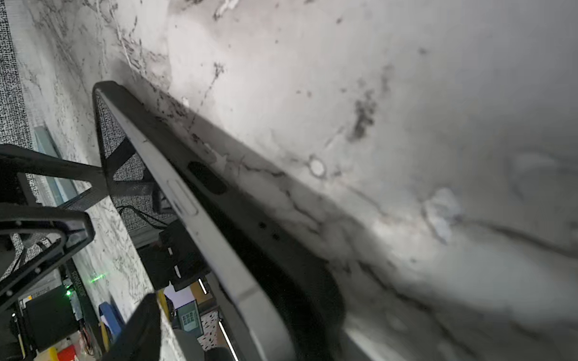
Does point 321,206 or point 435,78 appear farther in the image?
point 321,206

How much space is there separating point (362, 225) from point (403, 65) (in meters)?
0.034

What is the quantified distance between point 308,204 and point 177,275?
0.256 feet

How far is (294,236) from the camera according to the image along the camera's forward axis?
96mm

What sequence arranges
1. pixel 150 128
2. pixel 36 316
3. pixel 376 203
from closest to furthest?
pixel 376 203 → pixel 150 128 → pixel 36 316

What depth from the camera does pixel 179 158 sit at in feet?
0.359

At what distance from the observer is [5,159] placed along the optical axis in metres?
0.171

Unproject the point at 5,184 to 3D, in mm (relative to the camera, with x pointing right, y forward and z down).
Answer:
(-182, 176, 5)

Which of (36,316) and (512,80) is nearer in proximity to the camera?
(512,80)

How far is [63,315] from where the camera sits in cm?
40.1

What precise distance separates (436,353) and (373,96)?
0.166ft

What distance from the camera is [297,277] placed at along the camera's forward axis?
0.085 metres

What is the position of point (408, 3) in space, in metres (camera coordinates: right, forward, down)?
(0.020, 0.058, -0.029)

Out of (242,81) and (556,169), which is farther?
(242,81)

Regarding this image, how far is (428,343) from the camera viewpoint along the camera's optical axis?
0.259 ft

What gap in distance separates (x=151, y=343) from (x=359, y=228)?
6.0 cm

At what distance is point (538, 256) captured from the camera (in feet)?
0.198

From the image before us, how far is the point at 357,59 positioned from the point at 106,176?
0.543 feet

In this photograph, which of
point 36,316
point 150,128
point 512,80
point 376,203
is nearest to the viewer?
point 512,80

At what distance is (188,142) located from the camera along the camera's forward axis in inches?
4.73

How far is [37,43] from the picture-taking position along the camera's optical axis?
262mm

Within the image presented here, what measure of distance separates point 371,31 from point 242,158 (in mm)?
53

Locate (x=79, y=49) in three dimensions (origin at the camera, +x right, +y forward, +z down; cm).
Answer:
(-13.9, 18.1, -8.1)
